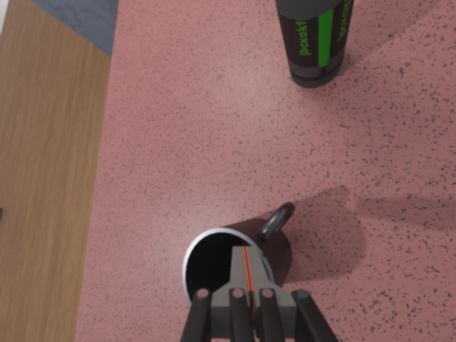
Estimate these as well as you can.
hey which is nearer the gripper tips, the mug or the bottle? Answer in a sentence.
The mug is closer.

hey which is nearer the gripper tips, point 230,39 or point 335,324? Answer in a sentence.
Point 335,324 is closer.

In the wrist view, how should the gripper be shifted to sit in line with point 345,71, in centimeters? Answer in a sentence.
Move the gripper 12.4 cm right and 15.0 cm up.

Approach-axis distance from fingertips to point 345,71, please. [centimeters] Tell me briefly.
Still 12.5 cm.

